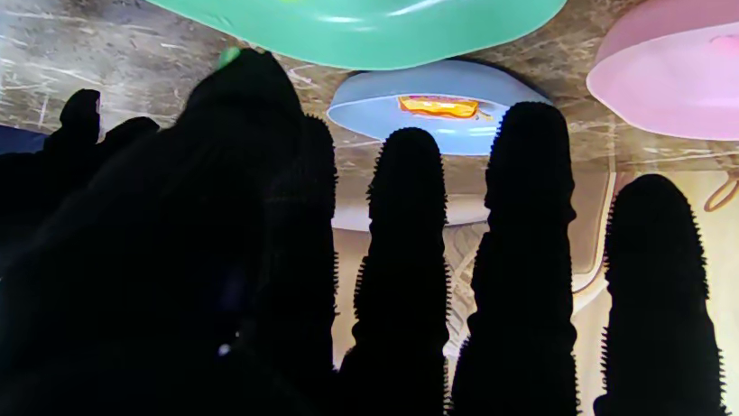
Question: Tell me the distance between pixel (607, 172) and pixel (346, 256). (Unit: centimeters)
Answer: Just about 38.2 cm.

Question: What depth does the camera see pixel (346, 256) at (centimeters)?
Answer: Close to 73.8 cm.

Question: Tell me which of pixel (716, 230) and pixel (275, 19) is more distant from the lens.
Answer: The farther one is pixel (716, 230).

